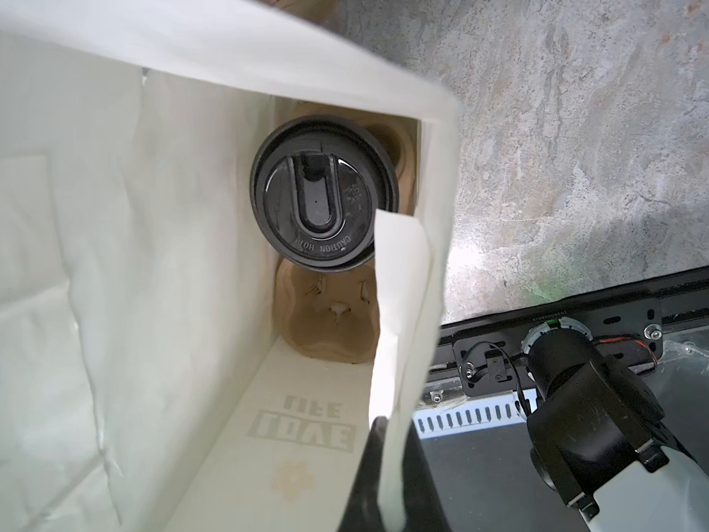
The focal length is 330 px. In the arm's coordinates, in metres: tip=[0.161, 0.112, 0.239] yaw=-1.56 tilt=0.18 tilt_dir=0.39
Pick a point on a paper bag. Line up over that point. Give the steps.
Paper bag: at (5, 208)
Where the gripper would land: (405, 223)
Error right in the image ≈ -0.103 m
Error up in the image ≈ 0.058 m
Image right, in the arm's axes = (cos(yaw), sin(yaw)) = (cos(-1.56), sin(-1.56)) = (0.011, -1.000)
Image up, in the arm's axes = (-sin(yaw), cos(yaw)) = (1.000, 0.011)
Move = error right × image right + error up × image up = -0.103 × (0.011, -1.000) + 0.058 × (1.000, 0.011) = (0.057, 0.104) m
New position = tip + move = (0.161, 0.112) + (0.057, 0.104) = (0.218, 0.216) m
Distance to move = √(0.057² + 0.104²) = 0.119 m
Lined up already (within 0.02 m)? 0.119 ≥ 0.02, so no
